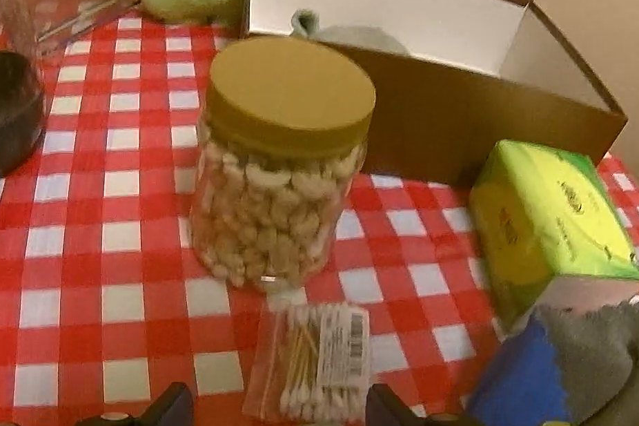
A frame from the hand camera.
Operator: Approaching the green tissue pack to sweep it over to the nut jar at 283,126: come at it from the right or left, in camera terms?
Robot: Right
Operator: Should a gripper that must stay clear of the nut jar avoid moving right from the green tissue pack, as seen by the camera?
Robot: No
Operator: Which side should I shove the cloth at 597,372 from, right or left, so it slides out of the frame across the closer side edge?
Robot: Left
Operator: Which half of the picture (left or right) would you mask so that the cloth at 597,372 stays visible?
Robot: Left
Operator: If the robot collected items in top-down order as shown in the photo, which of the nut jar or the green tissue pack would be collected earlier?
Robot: The nut jar
